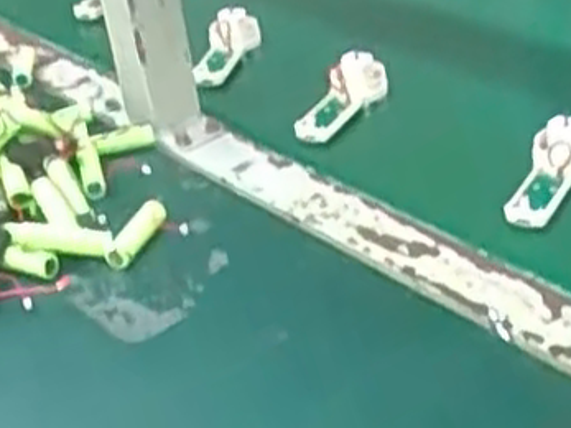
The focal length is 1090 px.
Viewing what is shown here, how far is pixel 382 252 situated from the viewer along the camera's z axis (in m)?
0.594

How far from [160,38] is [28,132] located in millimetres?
110

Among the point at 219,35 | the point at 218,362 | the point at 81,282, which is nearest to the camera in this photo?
the point at 218,362

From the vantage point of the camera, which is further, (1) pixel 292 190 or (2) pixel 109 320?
(1) pixel 292 190

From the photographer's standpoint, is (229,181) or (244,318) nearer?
(244,318)

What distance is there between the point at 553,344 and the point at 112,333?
0.221 metres

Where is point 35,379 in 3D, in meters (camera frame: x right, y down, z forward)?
(-0.123, 0.081, 0.540)

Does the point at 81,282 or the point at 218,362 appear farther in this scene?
the point at 81,282

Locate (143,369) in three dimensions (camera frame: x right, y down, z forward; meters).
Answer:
(-0.070, 0.077, 0.542)

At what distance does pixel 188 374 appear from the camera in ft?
1.756

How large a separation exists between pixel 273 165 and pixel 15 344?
0.217 meters

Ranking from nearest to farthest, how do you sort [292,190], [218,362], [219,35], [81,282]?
[218,362]
[81,282]
[292,190]
[219,35]

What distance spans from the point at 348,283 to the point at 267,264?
5.2cm

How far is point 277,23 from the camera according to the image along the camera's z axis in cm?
104.4

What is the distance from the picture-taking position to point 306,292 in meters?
0.567

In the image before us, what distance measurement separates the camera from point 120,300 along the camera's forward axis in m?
0.576

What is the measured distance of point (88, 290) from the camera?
588mm

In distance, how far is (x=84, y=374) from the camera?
54.1cm

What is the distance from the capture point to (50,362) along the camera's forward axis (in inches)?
21.64

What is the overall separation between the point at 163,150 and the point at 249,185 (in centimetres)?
7.1

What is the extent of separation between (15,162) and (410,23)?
0.413 m

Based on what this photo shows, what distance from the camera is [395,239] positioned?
24.01 inches

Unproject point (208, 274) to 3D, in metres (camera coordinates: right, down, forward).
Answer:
(-0.042, 0.033, 0.591)
